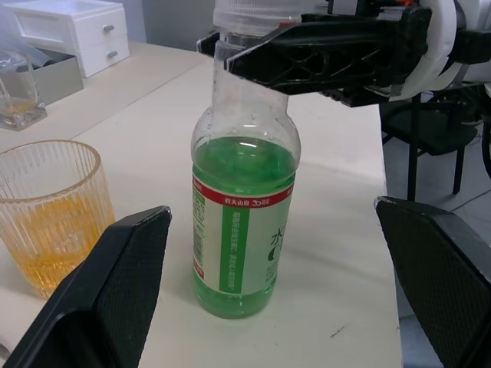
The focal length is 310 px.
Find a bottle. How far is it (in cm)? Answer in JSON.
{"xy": [246, 141], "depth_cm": 15.4}
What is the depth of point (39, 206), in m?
0.169
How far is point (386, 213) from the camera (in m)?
0.095
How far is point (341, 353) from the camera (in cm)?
20.1
